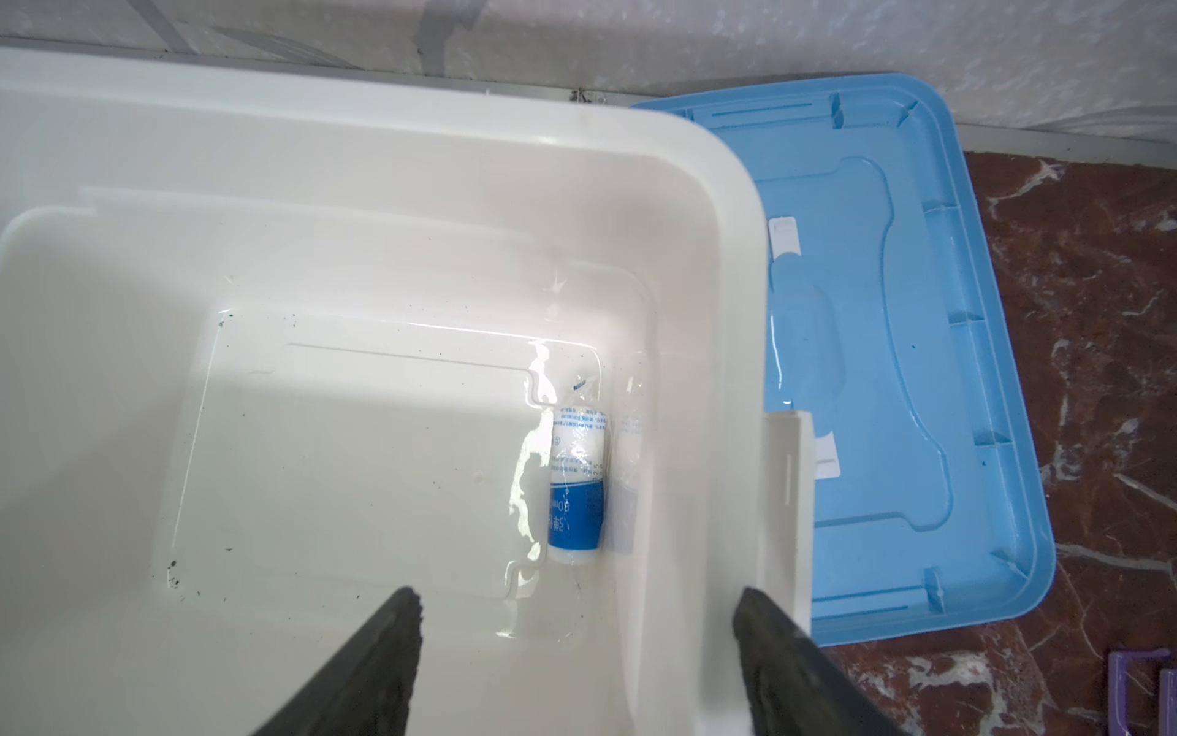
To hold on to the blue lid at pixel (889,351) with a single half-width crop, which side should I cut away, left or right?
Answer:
Left
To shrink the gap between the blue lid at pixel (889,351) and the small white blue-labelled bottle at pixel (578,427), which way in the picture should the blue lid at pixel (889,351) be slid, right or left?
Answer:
Left
